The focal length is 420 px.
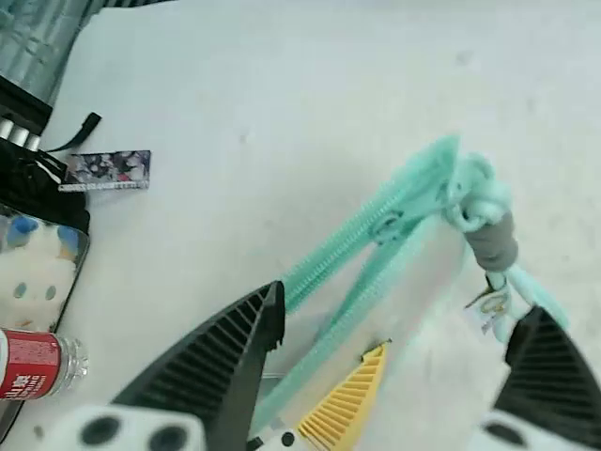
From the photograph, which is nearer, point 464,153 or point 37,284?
point 464,153

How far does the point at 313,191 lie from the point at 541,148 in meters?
0.188

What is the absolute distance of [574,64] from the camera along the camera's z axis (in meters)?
0.326

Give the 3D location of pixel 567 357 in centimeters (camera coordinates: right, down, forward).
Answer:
(5.5, 2.8, 9.1)

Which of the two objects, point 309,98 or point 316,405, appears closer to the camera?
point 316,405

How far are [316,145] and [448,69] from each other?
0.133m

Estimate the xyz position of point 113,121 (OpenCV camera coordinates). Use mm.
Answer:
(-256, -136, 555)

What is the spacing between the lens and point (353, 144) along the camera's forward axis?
38.9 cm

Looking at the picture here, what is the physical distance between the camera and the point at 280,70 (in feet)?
1.495

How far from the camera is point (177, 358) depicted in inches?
3.80

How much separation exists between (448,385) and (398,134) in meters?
0.207

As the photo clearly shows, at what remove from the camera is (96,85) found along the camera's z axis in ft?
1.952

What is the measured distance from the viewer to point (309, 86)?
43.2 centimetres

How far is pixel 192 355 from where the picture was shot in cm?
9.8

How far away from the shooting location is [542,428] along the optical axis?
0.072 metres

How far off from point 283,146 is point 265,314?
32.0 cm

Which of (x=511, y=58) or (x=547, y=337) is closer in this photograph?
(x=547, y=337)
